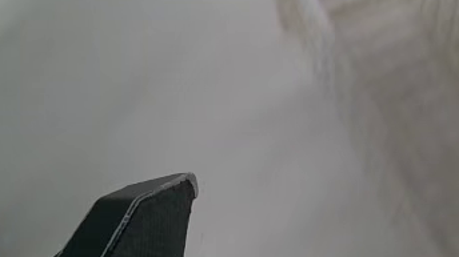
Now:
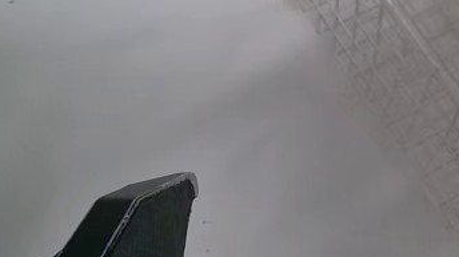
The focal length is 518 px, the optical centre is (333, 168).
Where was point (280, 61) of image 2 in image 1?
[282, 94]
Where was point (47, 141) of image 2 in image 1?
[70, 151]
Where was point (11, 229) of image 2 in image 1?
[32, 227]
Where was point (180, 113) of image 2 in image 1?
[189, 135]
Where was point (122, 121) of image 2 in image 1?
[136, 138]
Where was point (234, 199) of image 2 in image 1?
[229, 215]
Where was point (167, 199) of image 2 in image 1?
on the gripper
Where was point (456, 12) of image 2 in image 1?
[447, 58]
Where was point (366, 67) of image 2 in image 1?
[359, 104]
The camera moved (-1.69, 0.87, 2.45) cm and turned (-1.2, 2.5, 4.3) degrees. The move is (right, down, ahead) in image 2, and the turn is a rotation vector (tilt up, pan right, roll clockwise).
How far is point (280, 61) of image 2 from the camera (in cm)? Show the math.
In image 1: (282, 94)
Lens distortion: small
With the camera's turn undone = (282, 94) rotated by (1.2, -2.5, -4.3) degrees = (253, 87)
Parallax in x = 253 - 280 = -27 px
Pixels from centre = 253 - 333 = -80 px
Depth = (focal length * move right - pixels from centre * move ahead) / parallax = (518 * (-1.69) - (-80) * 2.45) / (-27) = (-875.42 - (-196)) / (-27) = -679.42 / (-27) = 25.2 cm
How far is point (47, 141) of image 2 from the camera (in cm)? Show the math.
In image 1: (70, 151)
Lens distortion: small
With the camera's turn undone = (70, 151) rotated by (1.2, -2.5, -4.3) degrees = (40, 161)
Parallax in y = 161 - 141 = 20 px
Pixels from centre = 161 - 168 = -7 px
Depth = (focal length * move down - pixels from centre * move ahead) / parallax = (518 * 0.87 - (-7) * 2.45) / 20 = (450.66 - (-17.15)) / 20 = 467.81 / 20 = 23.4 cm
